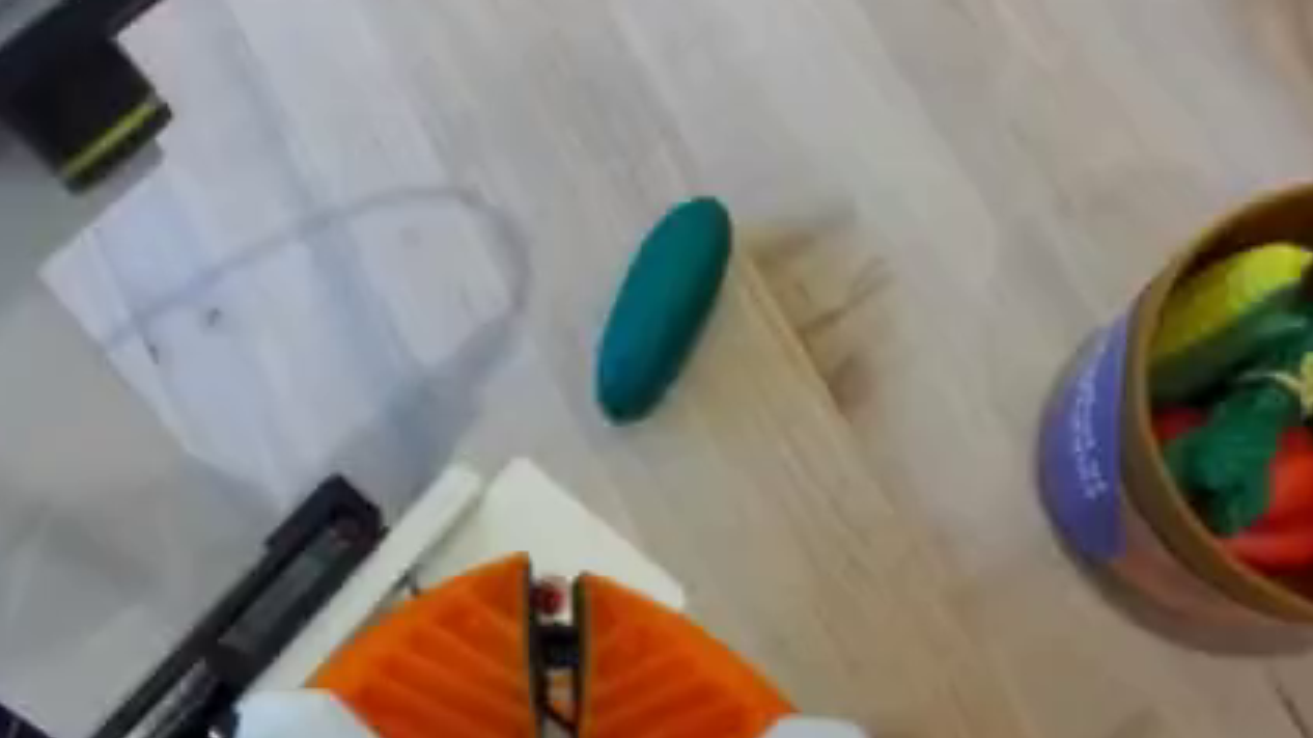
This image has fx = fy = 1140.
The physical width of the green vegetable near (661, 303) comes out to 0.033 m.
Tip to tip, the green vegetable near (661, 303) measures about 0.092 m.
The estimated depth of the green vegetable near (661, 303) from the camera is 0.414 m.
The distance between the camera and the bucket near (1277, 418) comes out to 0.352 m.
